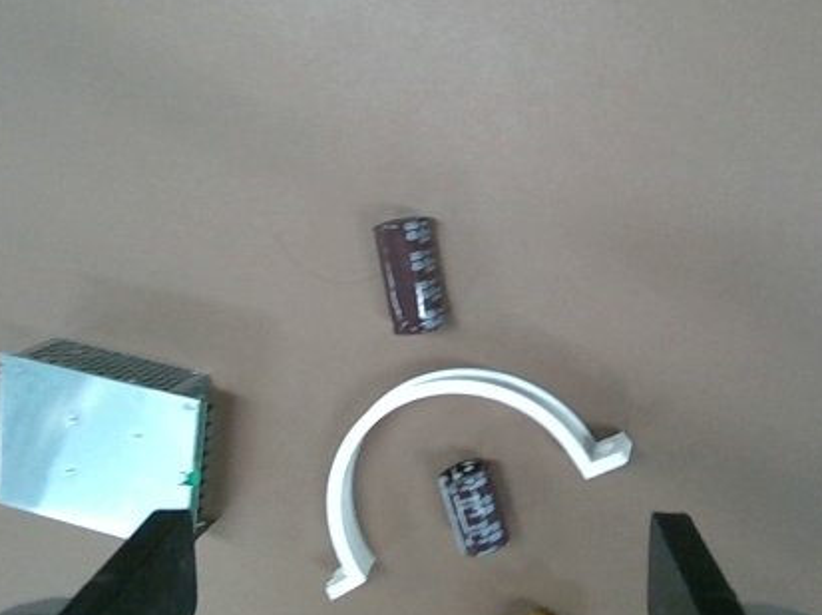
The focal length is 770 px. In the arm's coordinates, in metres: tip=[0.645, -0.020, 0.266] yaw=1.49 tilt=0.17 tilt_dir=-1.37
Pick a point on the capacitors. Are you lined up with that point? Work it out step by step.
Capacitors: pixel (411, 273)
Spot straight below the gripper: (530, 309)
Gap right in the image ≈ -0.061 m
Gap up in the image ≈ 0.024 m
Image right, in the arm's axes = (cos(yaw), sin(yaw)) = (cos(1.49), sin(1.49)) = (0.081, 0.997)
Image up, in the arm's axes = (-sin(yaw), cos(yaw)) = (-0.997, 0.081)
Move = gap right × image right + gap up × image up = -0.061 × (0.081, 0.997) + 0.024 × (-0.997, 0.081) = (-0.029, -0.059) m
Target = tip + move = (0.645, -0.020) + (-0.029, -0.059) = (0.616, -0.079) m
Distance to move = √((-0.029)² + (-0.059)²) = 0.066 m
Lined up (within 0.02 m)? 0.066 ≥ 0.02, so no
